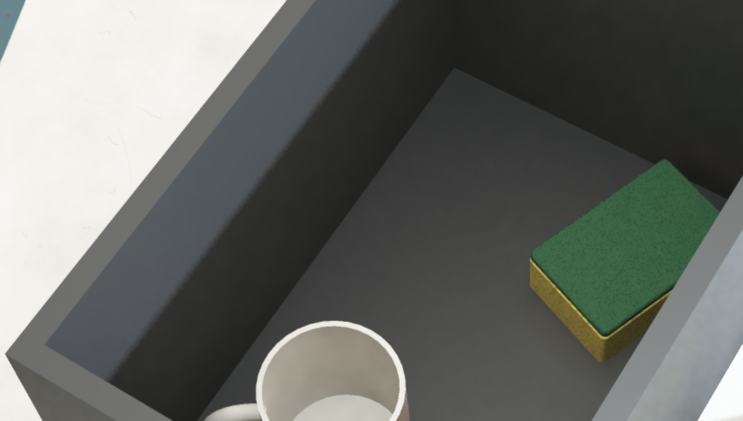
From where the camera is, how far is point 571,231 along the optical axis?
3.388 feet

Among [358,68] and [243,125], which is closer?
[243,125]

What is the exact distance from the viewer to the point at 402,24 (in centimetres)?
103.2

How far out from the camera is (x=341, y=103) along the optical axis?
1004 mm

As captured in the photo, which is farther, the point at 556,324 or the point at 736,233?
the point at 556,324

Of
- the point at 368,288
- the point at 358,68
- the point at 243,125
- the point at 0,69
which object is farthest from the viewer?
the point at 0,69

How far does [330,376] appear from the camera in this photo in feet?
3.305

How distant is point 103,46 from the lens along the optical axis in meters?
1.176

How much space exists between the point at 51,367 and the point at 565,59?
0.398 meters

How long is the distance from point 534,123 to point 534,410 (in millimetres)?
197

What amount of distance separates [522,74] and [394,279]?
0.502 ft

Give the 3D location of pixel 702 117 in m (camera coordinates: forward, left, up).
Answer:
(1.029, -0.192, 0.054)

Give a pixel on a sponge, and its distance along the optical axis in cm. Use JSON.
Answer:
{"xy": [622, 259], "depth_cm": 102.1}

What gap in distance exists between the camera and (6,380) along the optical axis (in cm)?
105.7

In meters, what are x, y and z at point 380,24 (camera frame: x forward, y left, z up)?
(1.002, -0.005, 0.105)

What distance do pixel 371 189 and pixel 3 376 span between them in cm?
25.0

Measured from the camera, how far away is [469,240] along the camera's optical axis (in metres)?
1.081

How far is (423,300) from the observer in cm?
106.2
